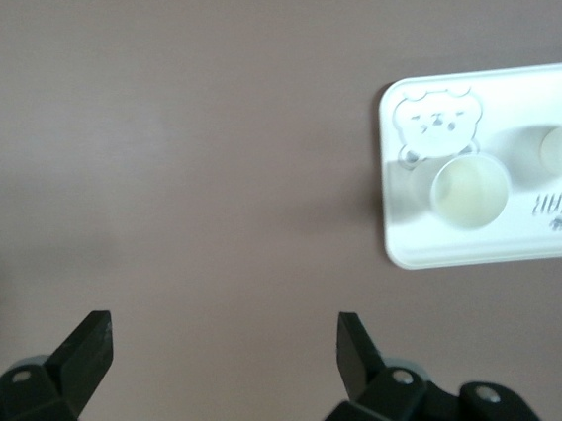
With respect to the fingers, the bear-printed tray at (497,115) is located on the right.
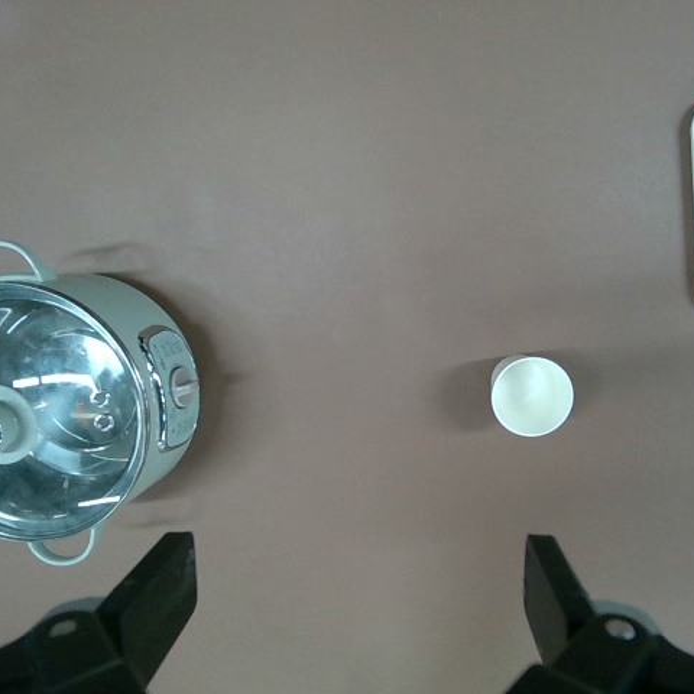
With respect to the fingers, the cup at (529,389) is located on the right.
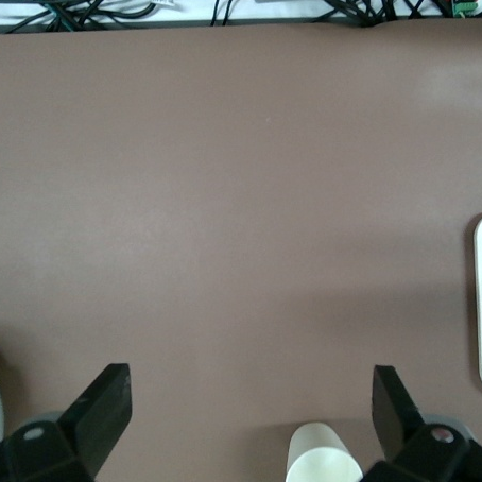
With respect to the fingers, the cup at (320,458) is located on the right.
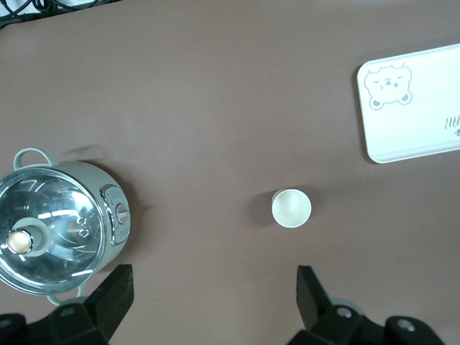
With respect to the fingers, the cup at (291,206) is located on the right.
